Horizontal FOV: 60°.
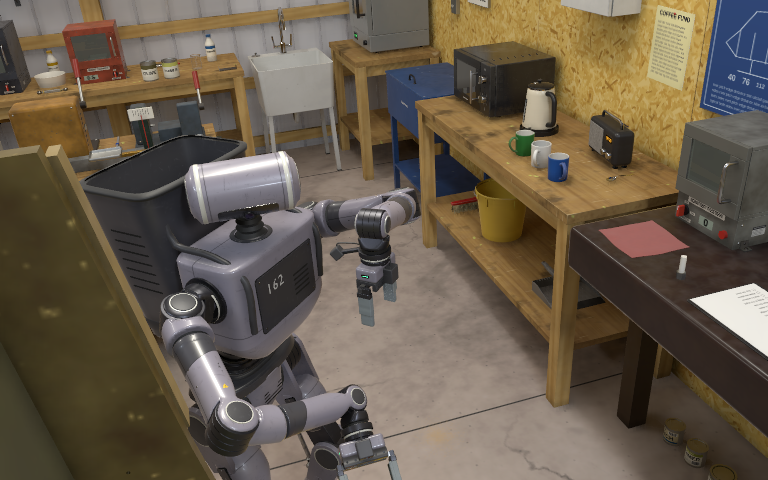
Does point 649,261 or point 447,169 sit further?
point 447,169

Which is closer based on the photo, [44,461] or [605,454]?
[44,461]

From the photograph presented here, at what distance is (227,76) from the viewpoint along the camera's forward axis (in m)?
4.610

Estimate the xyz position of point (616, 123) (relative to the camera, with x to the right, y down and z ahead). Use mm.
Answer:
(943, -473, 2697)

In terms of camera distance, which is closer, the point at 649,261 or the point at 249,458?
the point at 249,458

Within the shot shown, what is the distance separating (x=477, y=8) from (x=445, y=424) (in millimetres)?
2595

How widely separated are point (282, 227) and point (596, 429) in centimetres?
170.5

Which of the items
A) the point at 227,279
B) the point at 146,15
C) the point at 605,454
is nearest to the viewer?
the point at 227,279

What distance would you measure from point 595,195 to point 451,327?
3.722 feet

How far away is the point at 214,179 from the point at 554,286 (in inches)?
61.39

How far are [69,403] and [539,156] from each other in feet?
7.591

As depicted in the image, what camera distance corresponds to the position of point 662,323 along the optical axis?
1.838m

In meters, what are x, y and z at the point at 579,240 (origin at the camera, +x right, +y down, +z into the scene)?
(0.641, 0.002, 2.178)

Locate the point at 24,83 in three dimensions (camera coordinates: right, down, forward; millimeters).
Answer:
(-2451, -1067, 4530)

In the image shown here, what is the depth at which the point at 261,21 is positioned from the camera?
17.208ft

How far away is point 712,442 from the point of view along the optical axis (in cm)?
255.0

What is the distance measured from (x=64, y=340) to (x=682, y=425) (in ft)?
8.123

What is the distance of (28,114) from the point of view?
114.64 inches

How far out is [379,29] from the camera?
4754mm

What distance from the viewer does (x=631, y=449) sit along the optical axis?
254.4 cm

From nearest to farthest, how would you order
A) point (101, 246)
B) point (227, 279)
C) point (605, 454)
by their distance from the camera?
point (101, 246) → point (227, 279) → point (605, 454)

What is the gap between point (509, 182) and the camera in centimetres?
280.9

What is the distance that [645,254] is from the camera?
202.2 centimetres
